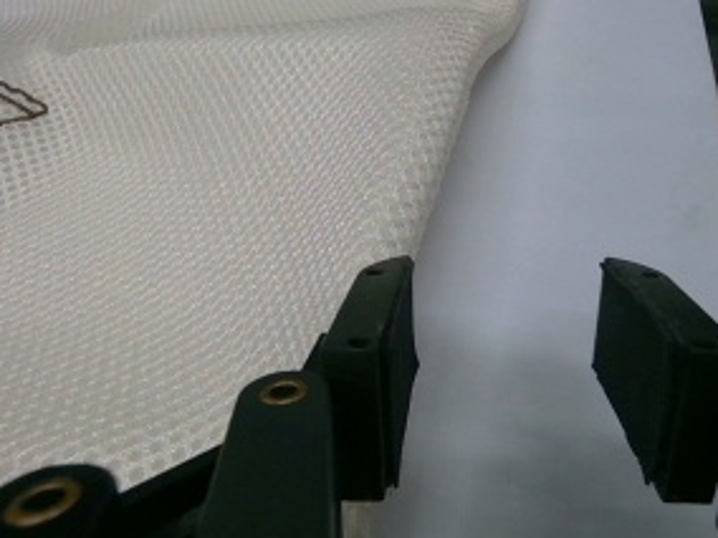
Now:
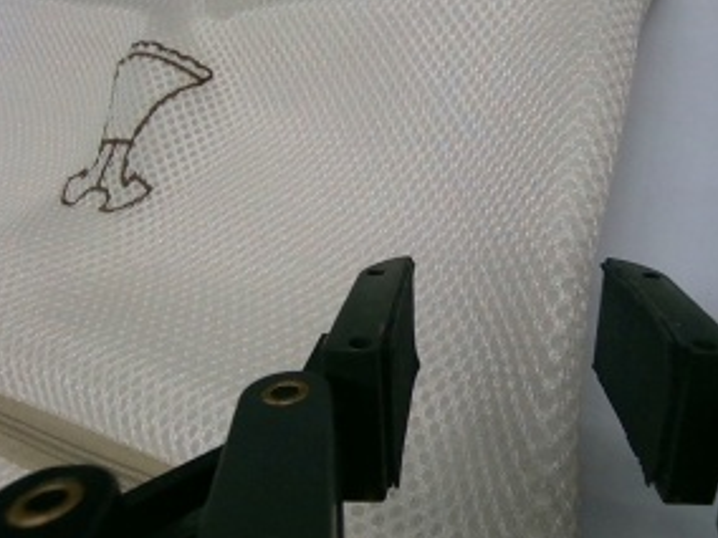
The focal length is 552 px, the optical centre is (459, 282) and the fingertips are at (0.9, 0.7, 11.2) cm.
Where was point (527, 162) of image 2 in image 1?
[344, 191]
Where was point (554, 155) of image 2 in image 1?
[366, 182]
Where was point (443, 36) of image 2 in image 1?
[282, 77]
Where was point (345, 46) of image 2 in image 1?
[187, 85]
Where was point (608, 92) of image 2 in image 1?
[424, 126]
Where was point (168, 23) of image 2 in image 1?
out of view
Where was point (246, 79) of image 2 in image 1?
[84, 115]
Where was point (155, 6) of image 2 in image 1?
out of view
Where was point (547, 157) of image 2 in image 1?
[360, 185]
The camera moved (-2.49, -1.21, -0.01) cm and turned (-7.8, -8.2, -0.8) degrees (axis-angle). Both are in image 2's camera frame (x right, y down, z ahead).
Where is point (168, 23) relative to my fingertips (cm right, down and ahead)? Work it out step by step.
Match in image 1: out of view, so can't triangulate
Depth ≈ 23.3 cm
Right of the camera ≈ -12.4 cm
Down from the camera ≈ -11.1 cm
Offset = (right, down, depth) − fingertips = (-12.4, -11.1, 23.3) − (0.9, 0.7, 11.2) = (-13.3, -11.8, 12.1) cm
Between the fingers? no
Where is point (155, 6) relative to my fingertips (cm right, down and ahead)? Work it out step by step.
Match in image 1: out of view, so can't triangulate
Depth ≈ 24.0 cm
Right of the camera ≈ -13.4 cm
Down from the camera ≈ -12.2 cm
Offset = (right, down, depth) − fingertips = (-13.4, -12.2, 24.0) − (0.9, 0.7, 11.2) = (-14.3, -12.9, 12.8) cm
Between the fingers? no
